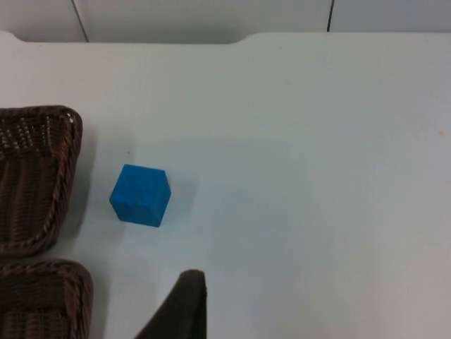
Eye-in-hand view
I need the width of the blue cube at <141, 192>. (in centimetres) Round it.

7

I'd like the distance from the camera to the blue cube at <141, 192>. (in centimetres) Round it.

47

